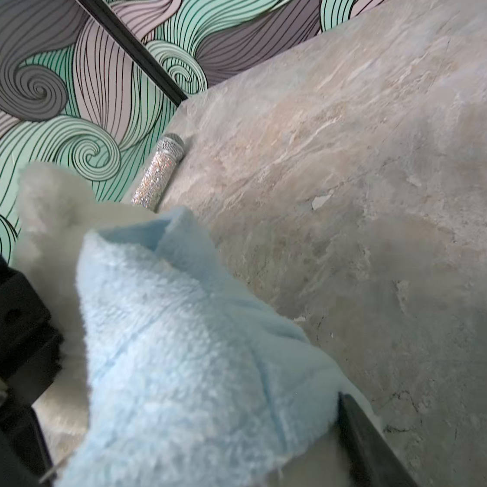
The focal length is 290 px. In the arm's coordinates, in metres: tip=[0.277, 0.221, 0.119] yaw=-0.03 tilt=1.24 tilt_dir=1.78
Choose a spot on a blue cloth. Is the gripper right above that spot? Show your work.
Blue cloth: pixel (202, 396)
Where the gripper would land: (377, 452)
Offset right in the picture: about 0.012 m (measured parallel to the ground, though from here the point appears left of the landing spot)
Offset up in the picture: about -0.006 m (measured parallel to the ground, though from here the point appears above the landing spot)
Picture right, in the arm's axes = (cos(yaw), sin(yaw)) = (cos(-0.03), sin(-0.03)) = (1.000, -0.030)
Picture up, in the arm's axes = (-sin(yaw), cos(yaw)) = (0.030, 1.000)
Move = offset right * picture right + offset up * picture up = 0.012 * (1.000, -0.030) + (-0.006) * (0.030, 1.000) = (0.012, -0.006) m
New position = tip + move = (0.277, 0.221) + (0.012, -0.006) = (0.289, 0.215) m
Length of the move = sqrt(0.012^2 + (-0.006)^2) = 0.013 m
Lined up (within 0.02 m)? 0.013 < 0.02, so yes
